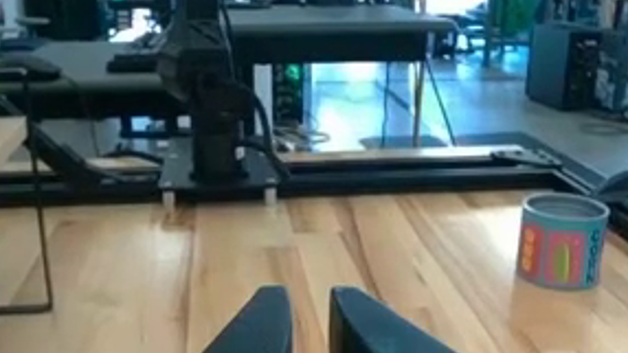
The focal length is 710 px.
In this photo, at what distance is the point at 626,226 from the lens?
673 mm

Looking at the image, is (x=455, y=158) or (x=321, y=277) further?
(x=455, y=158)

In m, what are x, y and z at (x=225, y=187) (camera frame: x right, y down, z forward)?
(-0.095, 0.012, 0.747)

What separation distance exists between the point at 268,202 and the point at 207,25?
0.196 m

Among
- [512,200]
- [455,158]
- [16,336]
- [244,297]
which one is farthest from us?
[455,158]

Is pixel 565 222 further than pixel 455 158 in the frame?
No

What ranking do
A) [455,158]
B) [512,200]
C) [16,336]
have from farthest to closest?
[455,158], [512,200], [16,336]

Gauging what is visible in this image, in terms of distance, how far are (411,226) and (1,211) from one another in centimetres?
41.9

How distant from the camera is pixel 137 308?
52.3 centimetres

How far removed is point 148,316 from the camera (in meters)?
0.513

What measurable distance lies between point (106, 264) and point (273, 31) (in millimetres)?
637

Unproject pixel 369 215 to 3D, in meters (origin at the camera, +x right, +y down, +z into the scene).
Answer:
(0.055, 0.040, 0.723)

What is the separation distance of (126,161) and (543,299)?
1.699 ft

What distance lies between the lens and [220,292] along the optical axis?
1.807 feet

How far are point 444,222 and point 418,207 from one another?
0.048m

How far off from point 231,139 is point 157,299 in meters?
0.265

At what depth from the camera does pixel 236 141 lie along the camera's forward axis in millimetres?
770

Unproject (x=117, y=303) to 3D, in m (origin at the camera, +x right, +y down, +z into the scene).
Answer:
(-0.151, 0.097, 0.530)

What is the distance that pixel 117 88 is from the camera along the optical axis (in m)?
1.119

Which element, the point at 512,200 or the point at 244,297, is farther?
the point at 512,200

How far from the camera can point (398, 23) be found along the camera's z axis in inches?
46.97

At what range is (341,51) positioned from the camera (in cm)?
117.9

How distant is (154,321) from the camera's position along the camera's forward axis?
1.660 feet
